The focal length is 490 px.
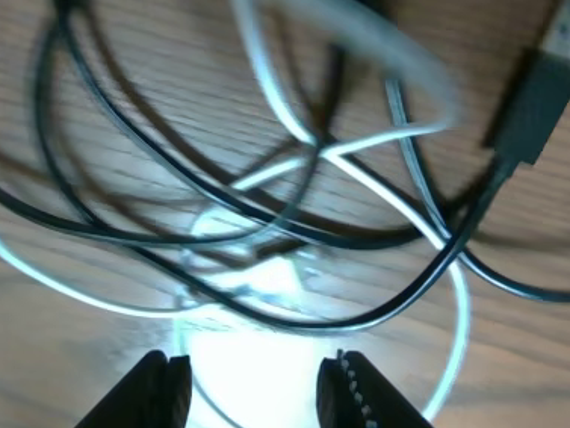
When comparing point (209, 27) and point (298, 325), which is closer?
point (209, 27)

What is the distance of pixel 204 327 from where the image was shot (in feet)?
0.603

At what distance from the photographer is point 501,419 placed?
0.676 ft

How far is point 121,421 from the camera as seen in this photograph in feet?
0.216

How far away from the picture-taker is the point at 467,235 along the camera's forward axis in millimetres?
164

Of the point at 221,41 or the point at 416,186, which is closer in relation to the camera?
the point at 221,41

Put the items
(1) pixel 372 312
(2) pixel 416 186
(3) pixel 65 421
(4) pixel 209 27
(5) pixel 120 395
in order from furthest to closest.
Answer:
(3) pixel 65 421 > (1) pixel 372 312 > (2) pixel 416 186 > (4) pixel 209 27 > (5) pixel 120 395

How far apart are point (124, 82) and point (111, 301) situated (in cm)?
8.1

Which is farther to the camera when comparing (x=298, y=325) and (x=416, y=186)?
(x=298, y=325)

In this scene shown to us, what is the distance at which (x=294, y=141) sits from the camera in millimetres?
155

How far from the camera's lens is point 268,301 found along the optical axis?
0.180 meters

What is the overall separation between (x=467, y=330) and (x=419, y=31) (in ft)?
0.360

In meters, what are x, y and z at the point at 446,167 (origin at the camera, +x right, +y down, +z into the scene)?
(0.051, -0.015, 0.159)

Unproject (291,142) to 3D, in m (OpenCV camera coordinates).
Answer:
(0.002, -0.022, 0.155)

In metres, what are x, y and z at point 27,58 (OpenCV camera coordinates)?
(-0.077, -0.046, 0.141)

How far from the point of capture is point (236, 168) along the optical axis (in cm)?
15.8

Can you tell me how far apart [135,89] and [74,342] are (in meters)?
0.102

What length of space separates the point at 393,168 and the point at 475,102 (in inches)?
1.22

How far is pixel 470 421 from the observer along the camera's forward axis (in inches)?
8.12

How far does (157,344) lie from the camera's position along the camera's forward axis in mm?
187

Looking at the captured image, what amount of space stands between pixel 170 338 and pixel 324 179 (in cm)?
8.5

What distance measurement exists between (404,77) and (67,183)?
0.368 ft

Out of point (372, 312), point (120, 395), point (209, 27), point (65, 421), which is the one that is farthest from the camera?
point (65, 421)
